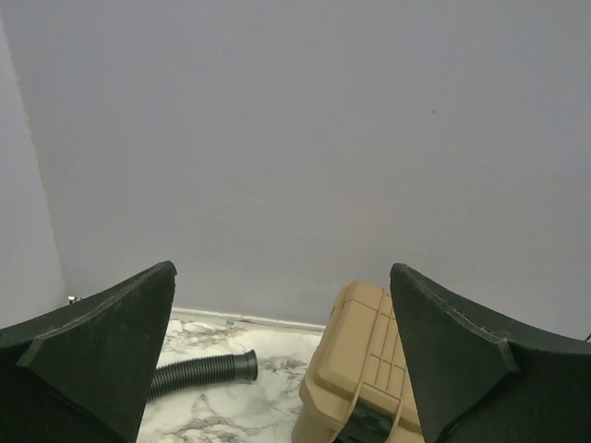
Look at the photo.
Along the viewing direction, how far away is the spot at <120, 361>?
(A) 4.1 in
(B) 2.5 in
(A)
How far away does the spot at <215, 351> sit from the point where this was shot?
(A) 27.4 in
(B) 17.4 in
(A)
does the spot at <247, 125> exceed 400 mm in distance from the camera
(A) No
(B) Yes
(B)
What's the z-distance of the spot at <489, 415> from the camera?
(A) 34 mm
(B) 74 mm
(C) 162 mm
(B)
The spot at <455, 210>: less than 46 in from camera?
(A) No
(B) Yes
(B)
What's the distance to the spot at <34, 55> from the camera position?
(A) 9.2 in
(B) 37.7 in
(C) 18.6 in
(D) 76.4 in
(C)
